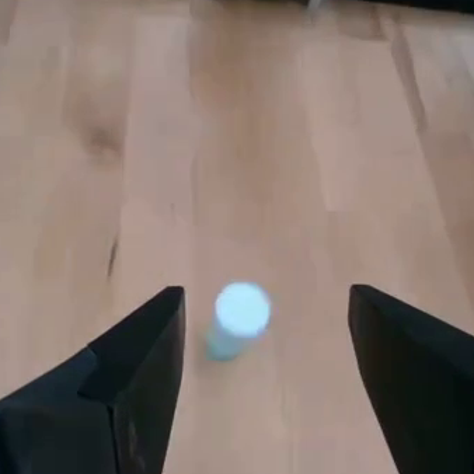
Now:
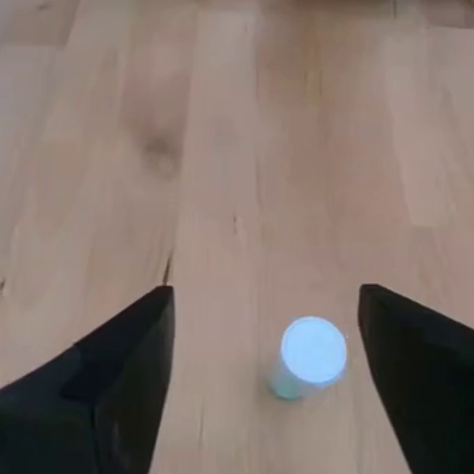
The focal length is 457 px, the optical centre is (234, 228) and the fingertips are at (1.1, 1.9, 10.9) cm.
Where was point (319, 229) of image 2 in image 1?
[247, 213]
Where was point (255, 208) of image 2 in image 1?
[191, 197]
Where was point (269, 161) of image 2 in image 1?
[203, 155]
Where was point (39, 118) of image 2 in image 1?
out of view
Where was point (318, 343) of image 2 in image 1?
[247, 305]
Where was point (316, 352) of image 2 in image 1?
[246, 313]
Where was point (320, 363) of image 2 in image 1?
[249, 321]
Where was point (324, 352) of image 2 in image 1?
[253, 312]
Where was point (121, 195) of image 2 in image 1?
[68, 187]
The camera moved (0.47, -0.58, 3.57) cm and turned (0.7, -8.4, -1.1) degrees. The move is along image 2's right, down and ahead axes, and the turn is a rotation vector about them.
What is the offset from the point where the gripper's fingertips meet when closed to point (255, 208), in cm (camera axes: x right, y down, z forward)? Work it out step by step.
Match in image 1: (191, 197)
Lens distortion: small
Corrected for the turn = (191, 197) rotated by (-0.7, 8.4, 1.1) degrees = (259, 203)
Shift in y = 203 - 208 = -5 px, too small to triangulate
Estimated depth ~ 28.0 cm
Right of the camera = (x - centre x) * depth / focal length = (255 - 234) * 28.0 / 457 = 1.3 cm
Down from the camera = (y - centre y) * depth / focal length = (208 - 228) * 28.0 / 457 = -1.2 cm
From the fingertips = (right, down, depth) - fingertips = (1.3, -1.2, 28.0) - (1.1, 1.9, 10.9) = (0.2, -3.1, 17.1) cm
Between the fingers? no
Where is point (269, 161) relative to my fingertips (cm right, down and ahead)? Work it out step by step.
Match in image 1: (203, 155)
Lens distortion: small
Corrected for the turn = (203, 155) rotated by (-0.7, 8.4, 1.1) degrees = (271, 161)
Shift in x = 271 - 269 = 2 px, too small to triangulate
Estimated depth ~ 29.7 cm
Right of the camera = (x - centre x) * depth / focal length = (269 - 234) * 29.7 / 457 = 2.3 cm
Down from the camera = (y - centre y) * depth / focal length = (161 - 228) * 29.7 / 457 = -4.4 cm
From the fingertips = (right, down, depth) - fingertips = (2.3, -4.4, 29.7) - (1.1, 1.9, 10.9) = (1.2, -6.3, 18.8) cm
Between the fingers? no
